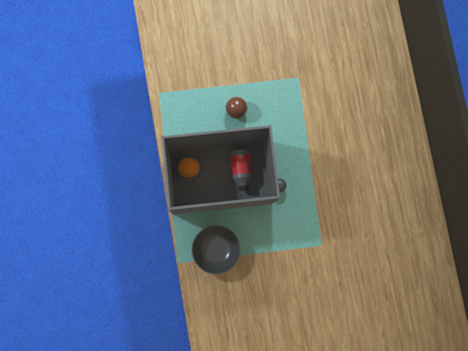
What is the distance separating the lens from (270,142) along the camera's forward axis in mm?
1684

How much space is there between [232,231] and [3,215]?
3.686 ft

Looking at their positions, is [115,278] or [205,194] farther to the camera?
[115,278]

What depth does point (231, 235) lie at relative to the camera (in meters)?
1.819

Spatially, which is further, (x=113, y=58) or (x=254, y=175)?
(x=113, y=58)

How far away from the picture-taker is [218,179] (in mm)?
1864

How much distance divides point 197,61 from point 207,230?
0.529 meters

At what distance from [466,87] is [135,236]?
151.3 cm

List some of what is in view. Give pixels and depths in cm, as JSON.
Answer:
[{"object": "ball", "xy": [236, 107], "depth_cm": 182.9}, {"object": "bowl", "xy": [216, 249], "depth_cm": 183.7}]

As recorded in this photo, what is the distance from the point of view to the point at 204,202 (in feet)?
6.084

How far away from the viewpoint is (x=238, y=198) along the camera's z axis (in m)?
1.860

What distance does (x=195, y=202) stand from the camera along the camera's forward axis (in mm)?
1853

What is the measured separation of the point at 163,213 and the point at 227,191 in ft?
2.227

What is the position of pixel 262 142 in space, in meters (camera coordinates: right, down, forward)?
(0.088, -0.100, 1.881)

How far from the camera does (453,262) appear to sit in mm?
1863

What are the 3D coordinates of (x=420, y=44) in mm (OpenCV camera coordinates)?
(558, -391, 1841)

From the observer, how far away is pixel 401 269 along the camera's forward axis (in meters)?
1.855
